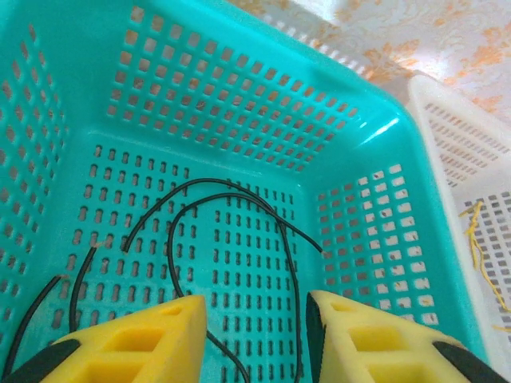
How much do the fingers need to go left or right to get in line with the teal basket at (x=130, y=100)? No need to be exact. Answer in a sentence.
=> Laterally, the teal basket at (x=130, y=100) lies away from the gripper tips by 8 cm left.
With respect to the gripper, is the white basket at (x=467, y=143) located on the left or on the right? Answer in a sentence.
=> The white basket at (x=467, y=143) is positioned to the gripper's right.
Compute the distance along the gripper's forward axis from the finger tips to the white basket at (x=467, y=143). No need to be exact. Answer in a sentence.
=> The fingertips would draw even with the white basket at (x=467, y=143) after a forward move of 28 cm.
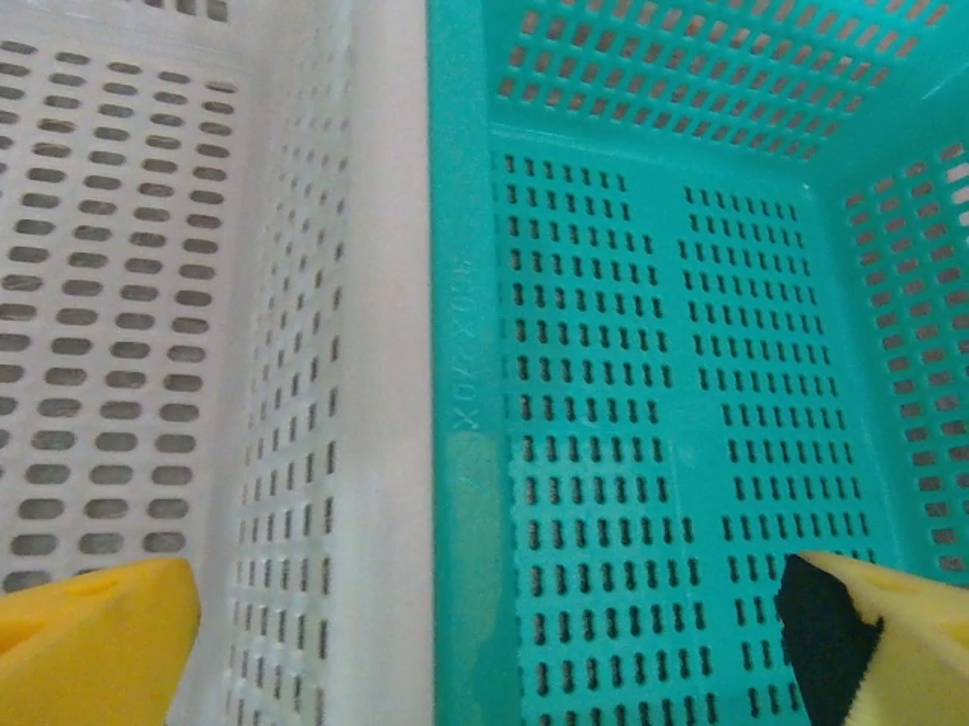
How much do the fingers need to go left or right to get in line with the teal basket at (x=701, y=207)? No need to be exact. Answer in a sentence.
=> Laterally, the teal basket at (x=701, y=207) lies away from the gripper tips by 10 cm right.
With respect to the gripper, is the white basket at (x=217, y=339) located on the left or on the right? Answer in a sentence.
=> The white basket at (x=217, y=339) is positioned to the gripper's left.
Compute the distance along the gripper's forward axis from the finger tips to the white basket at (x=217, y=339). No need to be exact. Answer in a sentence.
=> The fingertips would draw even with the white basket at (x=217, y=339) after a forward move of 11 cm.
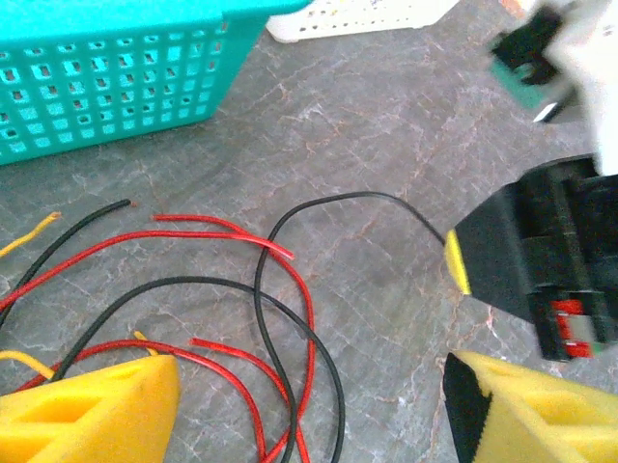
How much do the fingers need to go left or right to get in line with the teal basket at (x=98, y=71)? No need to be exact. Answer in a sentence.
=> Laterally, the teal basket at (x=98, y=71) lies away from the gripper tips by 9 cm left.
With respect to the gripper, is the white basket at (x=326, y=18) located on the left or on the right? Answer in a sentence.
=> The white basket at (x=326, y=18) is positioned to the gripper's right.
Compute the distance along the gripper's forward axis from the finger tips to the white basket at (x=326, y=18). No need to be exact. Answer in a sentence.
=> The fingertips would draw even with the white basket at (x=326, y=18) after a forward move of 27 cm.
